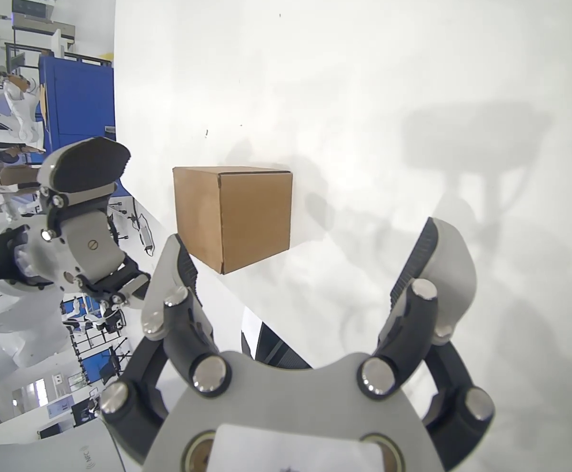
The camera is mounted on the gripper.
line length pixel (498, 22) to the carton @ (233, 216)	20 cm
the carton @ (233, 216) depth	18 cm
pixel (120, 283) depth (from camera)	20 cm
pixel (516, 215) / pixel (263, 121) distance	22 cm
